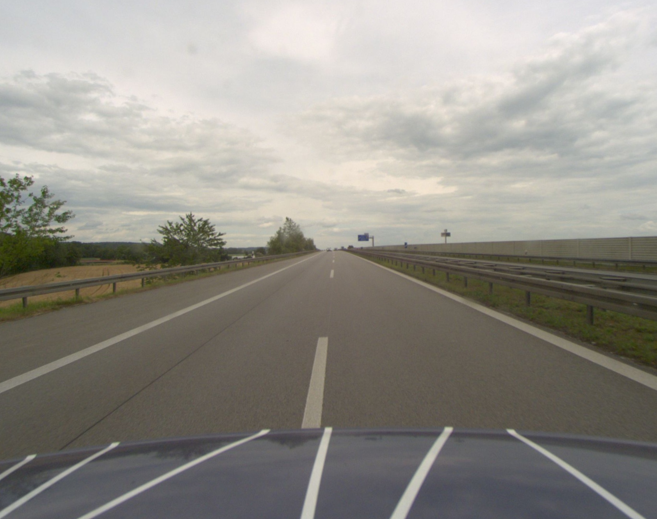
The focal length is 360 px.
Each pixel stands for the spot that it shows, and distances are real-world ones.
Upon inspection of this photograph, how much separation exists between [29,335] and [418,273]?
51.0 ft

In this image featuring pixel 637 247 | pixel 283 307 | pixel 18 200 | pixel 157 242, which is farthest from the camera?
pixel 157 242

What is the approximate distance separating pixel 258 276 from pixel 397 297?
11842 millimetres

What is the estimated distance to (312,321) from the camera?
7971 mm

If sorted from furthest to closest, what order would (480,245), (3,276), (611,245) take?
(480,245) > (611,245) > (3,276)

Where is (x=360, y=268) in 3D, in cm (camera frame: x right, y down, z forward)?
(221, 59, 2474)

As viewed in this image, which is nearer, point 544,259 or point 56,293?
point 56,293

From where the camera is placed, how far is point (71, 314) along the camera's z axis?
33.6 feet

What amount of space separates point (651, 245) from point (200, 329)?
91.5 ft

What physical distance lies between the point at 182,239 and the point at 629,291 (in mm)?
30084

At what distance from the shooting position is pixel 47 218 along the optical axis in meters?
14.5

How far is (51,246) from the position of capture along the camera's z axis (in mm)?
14321

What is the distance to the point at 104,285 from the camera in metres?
12.8

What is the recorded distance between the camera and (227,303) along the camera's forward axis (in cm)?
1124

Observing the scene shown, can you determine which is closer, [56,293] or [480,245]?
[56,293]

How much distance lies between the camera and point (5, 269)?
14515mm

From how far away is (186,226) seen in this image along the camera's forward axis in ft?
93.9

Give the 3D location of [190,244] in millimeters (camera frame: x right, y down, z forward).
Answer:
(-11602, -1291, 29898)

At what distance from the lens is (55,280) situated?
1412 centimetres

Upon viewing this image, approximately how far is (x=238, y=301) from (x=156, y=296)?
14.1 feet

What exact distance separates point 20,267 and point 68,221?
95.9 inches

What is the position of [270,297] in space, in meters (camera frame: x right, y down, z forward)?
(-1.98, 1.30, 12.11)

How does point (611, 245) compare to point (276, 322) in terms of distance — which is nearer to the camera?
point (276, 322)
